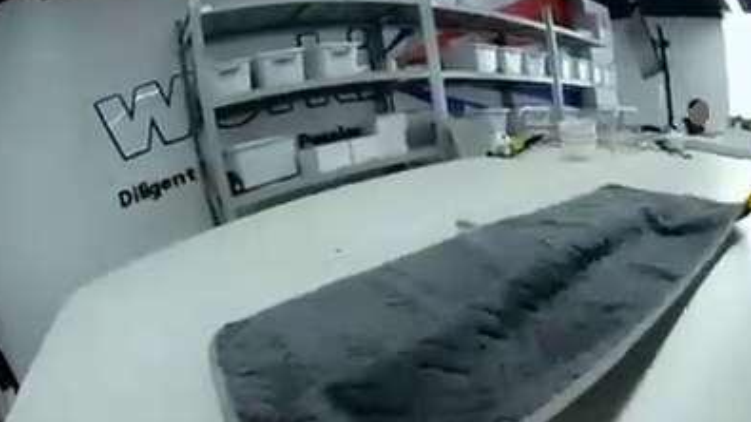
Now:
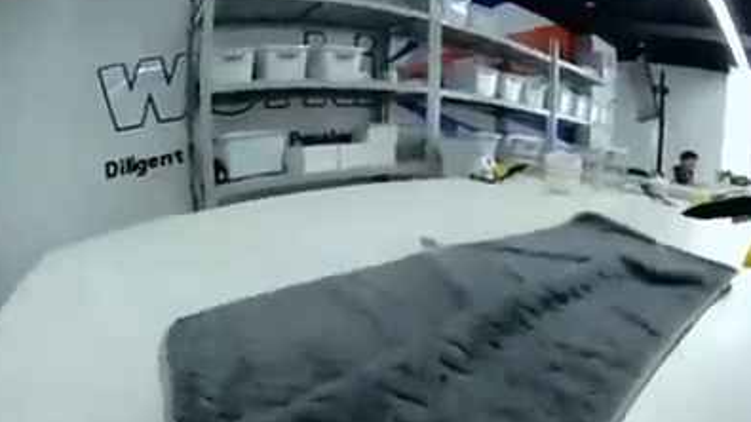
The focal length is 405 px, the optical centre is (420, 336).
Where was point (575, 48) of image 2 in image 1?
[567, 13]
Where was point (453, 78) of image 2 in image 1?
[453, 59]
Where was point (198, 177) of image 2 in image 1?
[214, 192]
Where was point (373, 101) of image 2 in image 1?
[375, 93]
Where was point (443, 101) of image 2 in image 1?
[447, 83]
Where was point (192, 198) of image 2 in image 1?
[212, 213]
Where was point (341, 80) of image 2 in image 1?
[340, 77]
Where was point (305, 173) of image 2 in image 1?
[320, 173]
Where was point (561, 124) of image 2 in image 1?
[566, 89]
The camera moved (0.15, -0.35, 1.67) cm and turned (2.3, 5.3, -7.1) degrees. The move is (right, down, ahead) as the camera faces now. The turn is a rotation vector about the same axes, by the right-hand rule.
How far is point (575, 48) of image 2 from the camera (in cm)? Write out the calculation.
Same point in image 1: (567, 13)
Lens distortion: too large to triangulate
Depth ≈ 390.0 cm
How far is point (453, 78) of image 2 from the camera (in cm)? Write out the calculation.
Same point in image 1: (453, 59)
Lens distortion: too large to triangulate
Depth ≈ 279.8 cm
